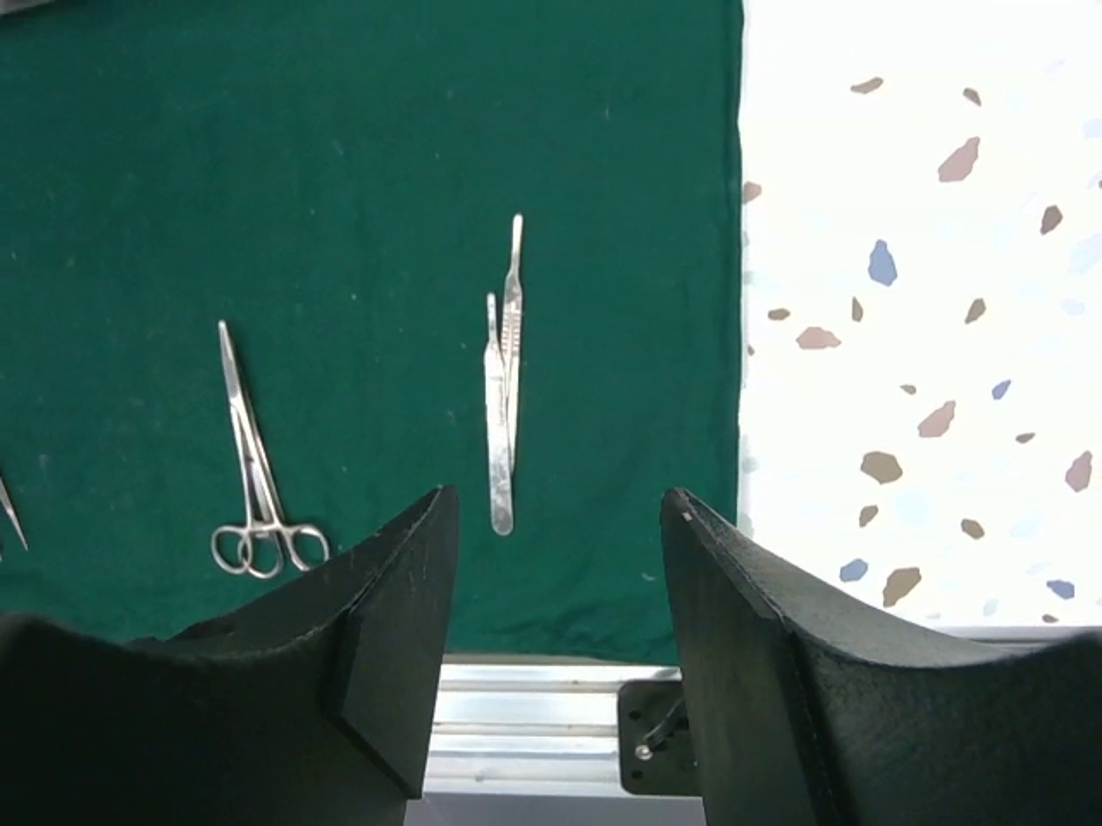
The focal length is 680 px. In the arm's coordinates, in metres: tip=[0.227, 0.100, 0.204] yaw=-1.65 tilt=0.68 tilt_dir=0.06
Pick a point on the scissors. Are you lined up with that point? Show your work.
Scissors: pixel (266, 523)
Spot straight below the gripper: (603, 380)
Error right in the picture: about -0.184 m
Error up in the picture: about -0.082 m
Picture right, in the arm's axes = (cos(yaw), sin(yaw)) = (cos(-1.65), sin(-1.65)) = (-0.079, -0.997)
Picture up, in the arm's axes = (-sin(yaw), cos(yaw)) = (0.997, -0.079)
Move = error right * picture right + error up * picture up = -0.184 * (-0.079, -0.997) + (-0.082) * (0.997, -0.079) = (-0.067, 0.190) m
Goal = tip + move = (0.227, 0.100) + (-0.067, 0.190) = (0.160, 0.290) m
Length of the move = sqrt((-0.067)^2 + 0.190^2) = 0.201 m
Lined up (within 0.02 m)? 0.201 >= 0.02, so no
